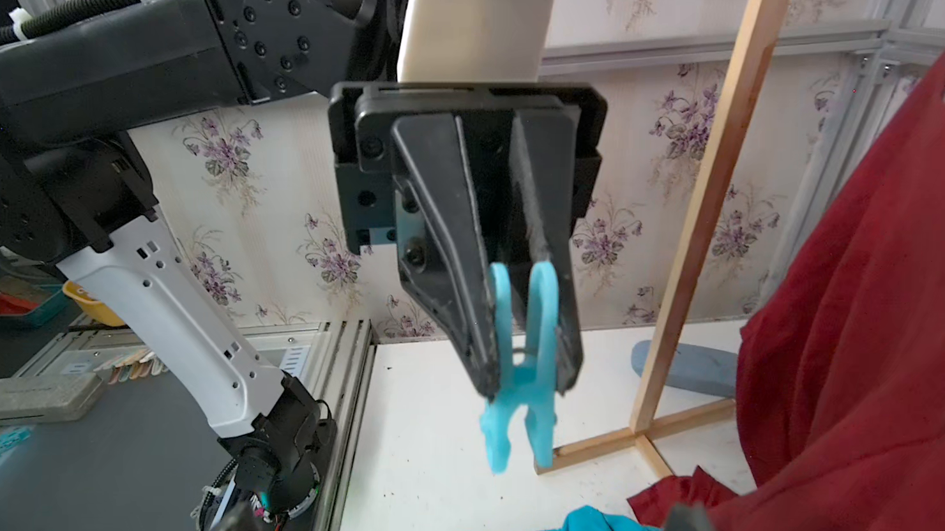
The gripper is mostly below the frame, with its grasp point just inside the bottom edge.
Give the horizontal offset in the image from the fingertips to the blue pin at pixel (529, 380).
right by 0.019 m
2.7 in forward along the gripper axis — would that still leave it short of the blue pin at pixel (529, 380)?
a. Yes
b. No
b. No
